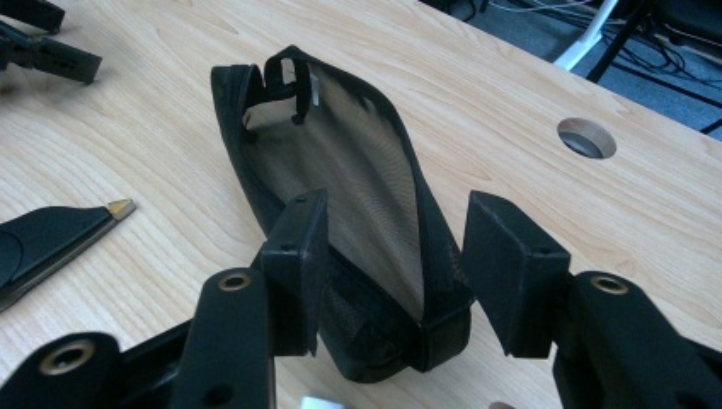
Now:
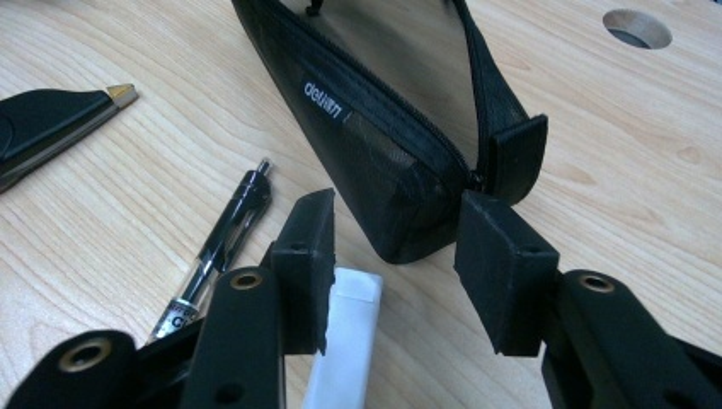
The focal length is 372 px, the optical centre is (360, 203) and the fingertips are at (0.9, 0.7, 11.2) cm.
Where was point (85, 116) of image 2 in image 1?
[88, 233]
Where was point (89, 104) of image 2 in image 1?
[92, 222]
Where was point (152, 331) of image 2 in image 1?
out of view
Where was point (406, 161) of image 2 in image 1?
[361, 319]
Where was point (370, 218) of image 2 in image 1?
[337, 347]
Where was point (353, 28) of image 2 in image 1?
[332, 136]
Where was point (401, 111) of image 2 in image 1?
[357, 279]
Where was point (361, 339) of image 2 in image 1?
out of view
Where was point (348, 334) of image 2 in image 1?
out of view
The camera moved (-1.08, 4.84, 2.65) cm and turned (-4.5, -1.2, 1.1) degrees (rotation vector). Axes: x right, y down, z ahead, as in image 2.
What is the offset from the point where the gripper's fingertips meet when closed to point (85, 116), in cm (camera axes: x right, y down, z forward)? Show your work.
Match in image 1: (88, 233)
Lens distortion: small
Corrected for the turn = (88, 233) rotated by (4.5, 1.2, -1.1) degrees = (101, 209)
Parallax in y = 209 - 116 = 93 px
Pixels from centre = 209 - 203 = 6 px
Depth = (focal length × move down - pixels from centre × move ahead) / parallax = (372 × 4.84 - 6 × 2.65) / 93 = (1800.48 - 15.9) / 93 = 1784.58 / 93 = 19.2 cm
Right of the camera ≈ -14.4 cm
Down from the camera ≈ -4.5 cm
Offset = (right, down, depth) - fingertips = (-14.4, -4.5, 19.2) - (0.9, 0.7, 11.2) = (-15.3, -5.2, 8.0) cm
Would the fingertips close on that exact spot? no
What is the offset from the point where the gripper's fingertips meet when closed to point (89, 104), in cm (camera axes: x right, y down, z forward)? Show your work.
Match in image 1: (92, 222)
Lens distortion: small
Corrected for the turn = (92, 222) rotated by (4.5, 1.2, -1.1) degrees = (104, 198)
Parallax in y = 198 - 104 = 94 px
Pixels from centre = 198 - 203 = -5 px
Depth = (focal length × move down - pixels from centre × move ahead) / parallax = (372 × 4.84 - (-5) × 2.65) / 94 = (1800.48 - (-13.25)) / 94 = 1813.73 / 94 = 19.3 cm
Right of the camera ≈ -14.2 cm
Down from the camera ≈ -5.2 cm
Offset = (right, down, depth) - fingertips = (-14.2, -5.2, 19.3) - (0.9, 0.7, 11.2) = (-15.1, -5.9, 8.1) cm
Would the fingertips close on that exact spot? no
